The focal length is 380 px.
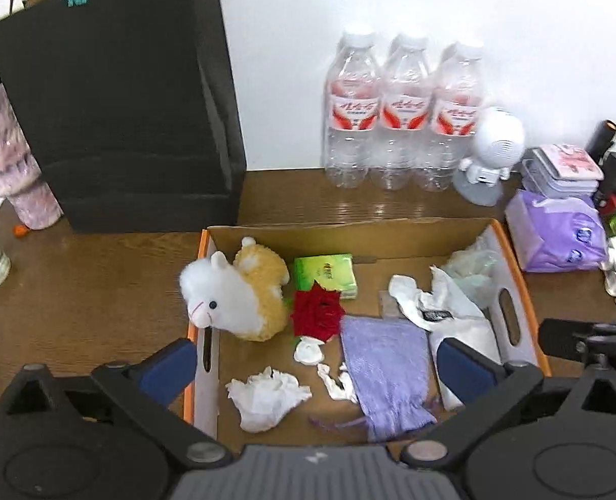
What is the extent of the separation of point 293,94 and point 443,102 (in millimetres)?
183

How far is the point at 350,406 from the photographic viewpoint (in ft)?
1.12

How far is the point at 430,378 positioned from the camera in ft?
1.15

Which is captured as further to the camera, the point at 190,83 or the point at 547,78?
the point at 547,78

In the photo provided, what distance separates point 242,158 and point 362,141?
0.546ft

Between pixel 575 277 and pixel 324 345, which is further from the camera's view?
pixel 575 277

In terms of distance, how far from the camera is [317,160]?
533mm

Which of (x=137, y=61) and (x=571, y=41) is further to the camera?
(x=571, y=41)

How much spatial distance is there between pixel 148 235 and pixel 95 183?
3.99 inches

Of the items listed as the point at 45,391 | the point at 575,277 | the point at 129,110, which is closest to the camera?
the point at 45,391

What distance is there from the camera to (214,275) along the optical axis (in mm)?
307

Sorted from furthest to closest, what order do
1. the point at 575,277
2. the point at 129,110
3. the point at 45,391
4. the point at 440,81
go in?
the point at 575,277
the point at 440,81
the point at 129,110
the point at 45,391

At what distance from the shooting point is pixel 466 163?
488 millimetres

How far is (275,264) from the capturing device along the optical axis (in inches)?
15.07

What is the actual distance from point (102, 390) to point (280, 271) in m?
0.31

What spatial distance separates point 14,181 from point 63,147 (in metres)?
0.11

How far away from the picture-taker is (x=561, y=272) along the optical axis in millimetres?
426

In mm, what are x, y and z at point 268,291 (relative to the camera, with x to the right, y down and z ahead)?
(-37, 39, 355)

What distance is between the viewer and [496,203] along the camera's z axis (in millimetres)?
497

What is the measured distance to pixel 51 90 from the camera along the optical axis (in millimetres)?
300

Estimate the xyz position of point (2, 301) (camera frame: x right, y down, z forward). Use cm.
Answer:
(-43.8, 7.4, 40.6)

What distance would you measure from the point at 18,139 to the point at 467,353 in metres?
0.51

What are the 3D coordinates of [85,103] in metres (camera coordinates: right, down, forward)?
(-0.229, -0.149, 0.318)
